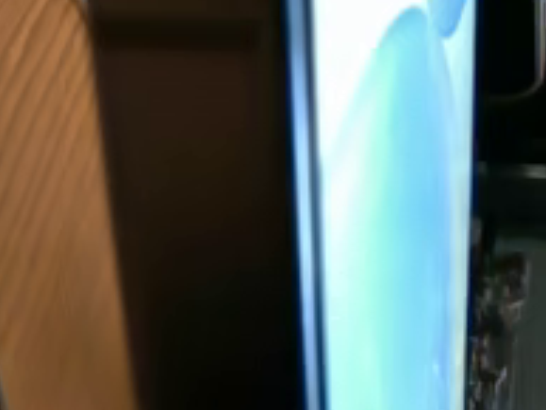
Of the spot at pixel (18, 287) and the spot at pixel (490, 402), which one is farther from the camera?
Answer: the spot at pixel (18, 287)
Camera-to-spot at pixel (521, 111) range?
Answer: 6 inches
does the camera sit more than 4 inches from the spot at pixel (216, 255)
Answer: no
Need depth of the spot at pixel (21, 233) from the camera.
Answer: 18 inches
